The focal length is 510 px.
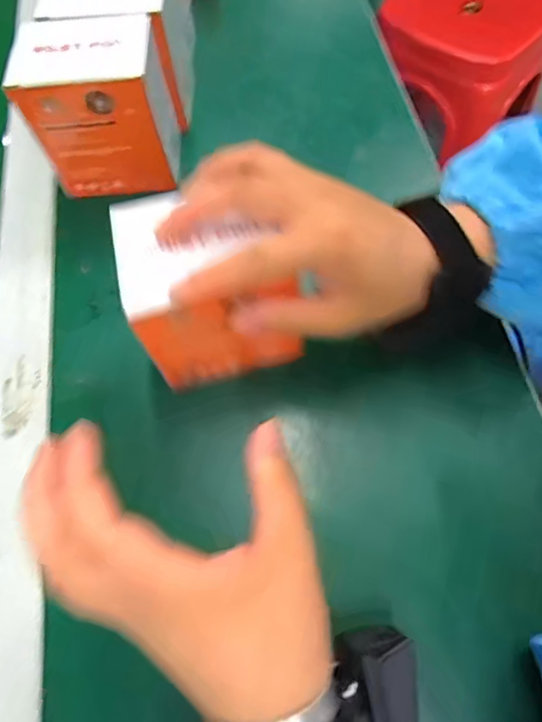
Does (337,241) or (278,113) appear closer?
(337,241)

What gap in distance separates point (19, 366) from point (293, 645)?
0.251 m

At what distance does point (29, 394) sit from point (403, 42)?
0.863m

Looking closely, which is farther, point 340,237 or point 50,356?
point 50,356

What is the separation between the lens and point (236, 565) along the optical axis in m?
0.192

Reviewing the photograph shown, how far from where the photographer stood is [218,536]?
0.901 ft

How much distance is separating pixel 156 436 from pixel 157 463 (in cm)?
1.6

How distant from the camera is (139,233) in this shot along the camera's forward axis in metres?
0.247

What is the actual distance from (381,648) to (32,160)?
0.387 metres

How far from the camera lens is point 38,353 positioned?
342 millimetres

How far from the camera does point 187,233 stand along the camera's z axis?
24.3 cm

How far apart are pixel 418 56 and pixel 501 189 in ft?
2.457

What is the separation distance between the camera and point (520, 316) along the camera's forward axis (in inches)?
10.84

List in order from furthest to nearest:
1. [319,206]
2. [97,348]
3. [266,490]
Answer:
[97,348] > [319,206] > [266,490]

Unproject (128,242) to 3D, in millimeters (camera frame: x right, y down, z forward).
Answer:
(-71, -60, 247)

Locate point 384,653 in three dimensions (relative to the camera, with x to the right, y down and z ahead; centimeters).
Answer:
(4.8, 12.3, 22.7)

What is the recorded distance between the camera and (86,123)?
0.321 m

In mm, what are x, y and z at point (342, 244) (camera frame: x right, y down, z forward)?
(32, -53, 220)

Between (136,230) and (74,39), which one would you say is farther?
(74,39)

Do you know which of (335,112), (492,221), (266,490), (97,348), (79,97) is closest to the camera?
(266,490)

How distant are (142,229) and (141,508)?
14.3cm

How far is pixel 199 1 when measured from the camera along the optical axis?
479 mm

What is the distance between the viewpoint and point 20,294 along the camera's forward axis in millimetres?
360
